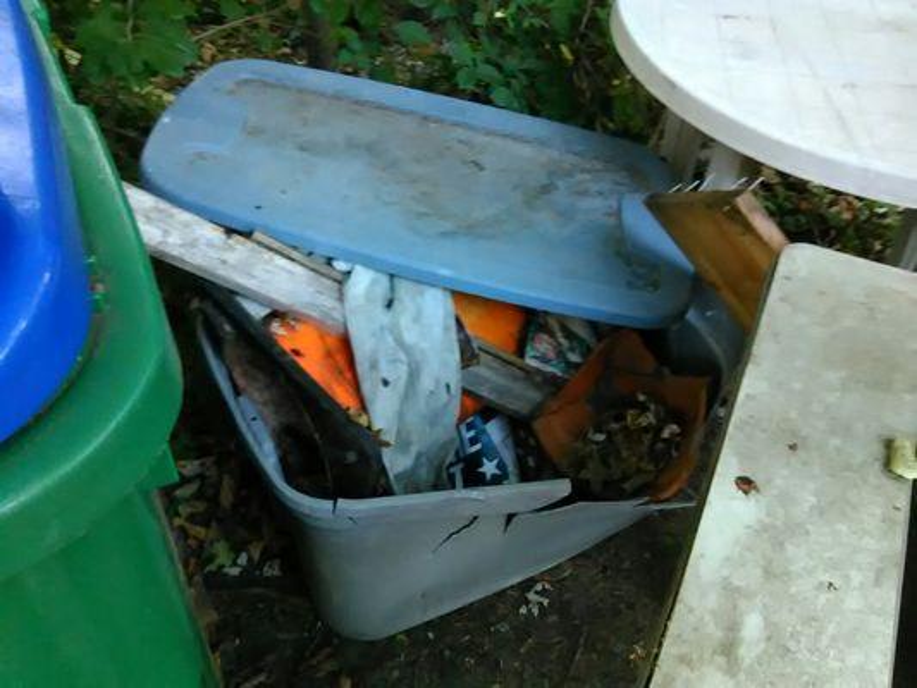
The gray plastic storage bin at pixel (456, 525) has a depth from the camera of 1.74 m.
The weathered wood plank at pixel (307, 291) has a depth from the camera of 1.71 m.
Measured from the camera, the orange plastic debris at pixel (627, 379) is 1.85 m away.
A straight line from the gray plastic storage bin at pixel (456, 525) to the cracked plastic bin at pixel (456, 241) would be 0.34 m long.
The depth of the white plastic sheet is 1.74 m.
